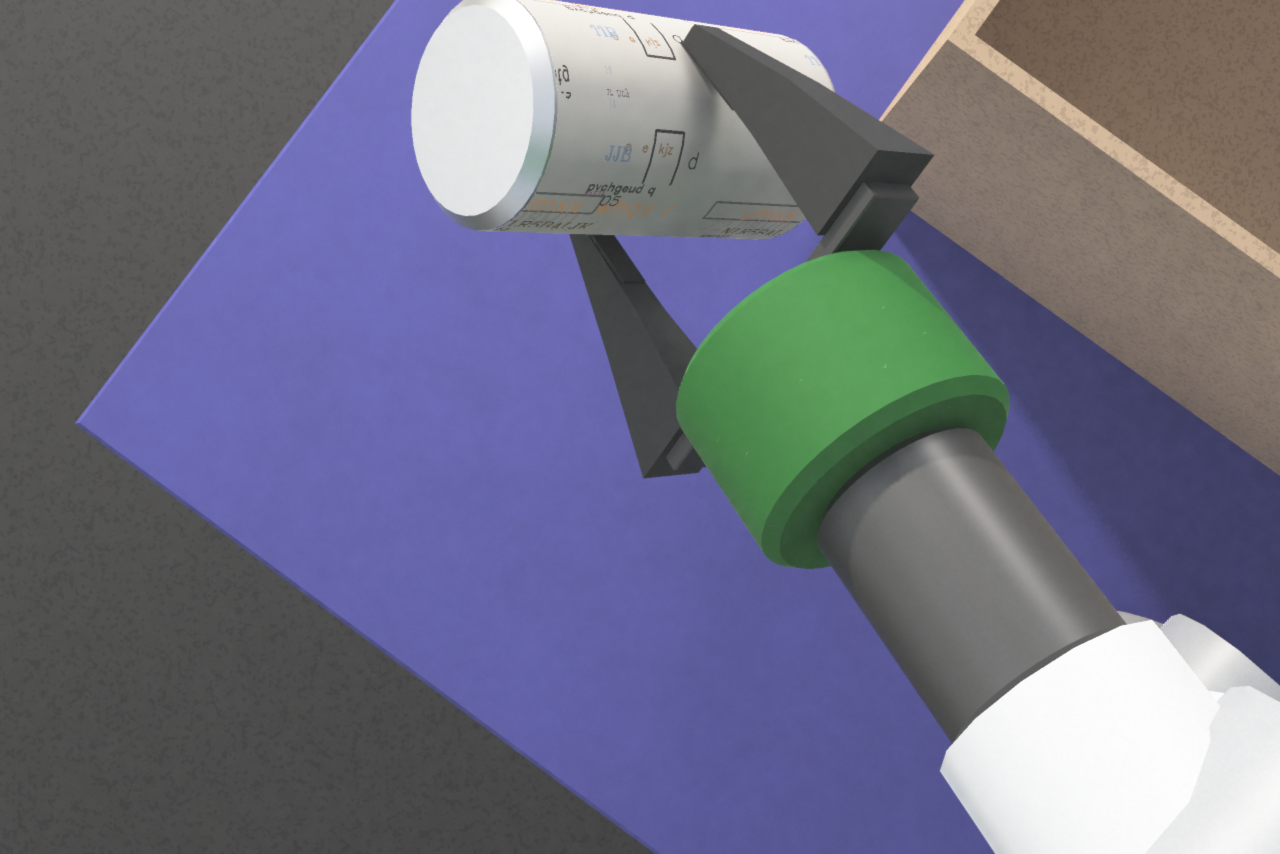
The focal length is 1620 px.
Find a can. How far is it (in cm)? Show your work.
Position in the image: (591, 126)
Endpoints: (619, 234), (626, 12)
Size in the image = √((626 − 619)² + (234 − 12)²) = 222 px
Physical size ≈ 6.3 cm
Distance = focal length × physical size ÷ size in the image = 1620 × 6.3 ÷ 222 = 46.0 cm
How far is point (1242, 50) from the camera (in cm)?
75.6
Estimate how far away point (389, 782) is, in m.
1.534
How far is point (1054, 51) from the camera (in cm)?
75.4
